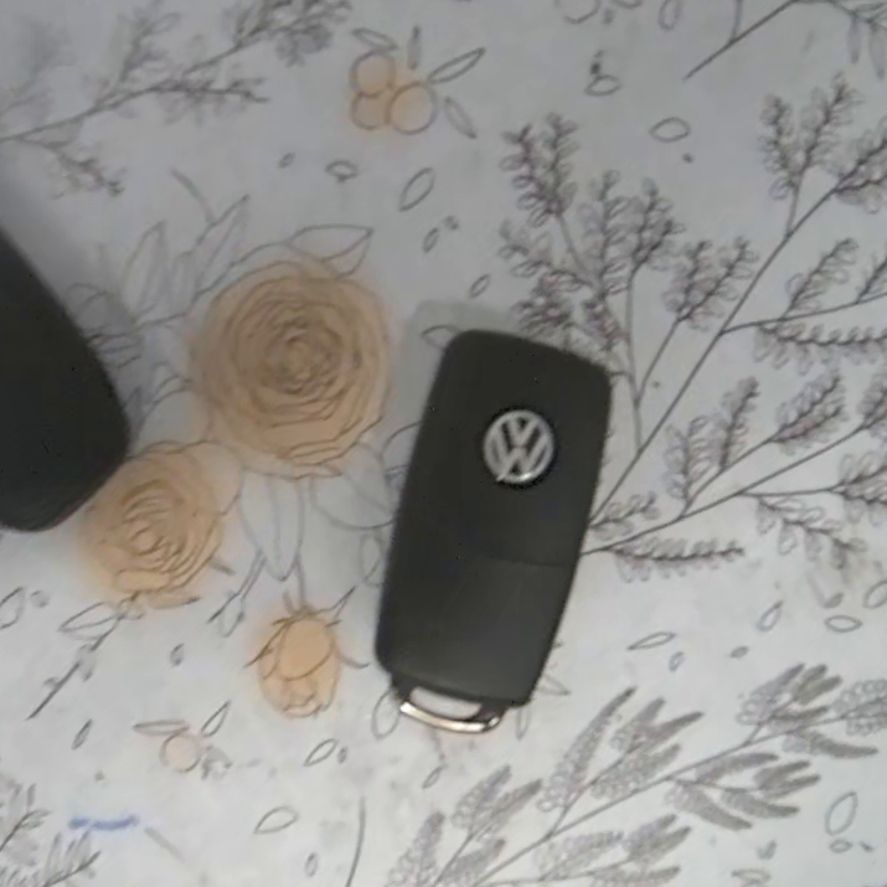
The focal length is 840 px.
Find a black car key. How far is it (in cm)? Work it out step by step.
Location: (512, 433)
Opposite edges: (437, 726), (537, 344)
Span in the image = sqrt((537 - 437)**2 + (726 - 344)**2) = 395 px
Actual span ~ 7.3 cm
Distance = focal length * actual span / span in the image = 840 * 7.3 / 395 = 15.5 cm
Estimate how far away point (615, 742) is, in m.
0.170
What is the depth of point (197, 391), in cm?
16.7
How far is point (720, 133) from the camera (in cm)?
16.2
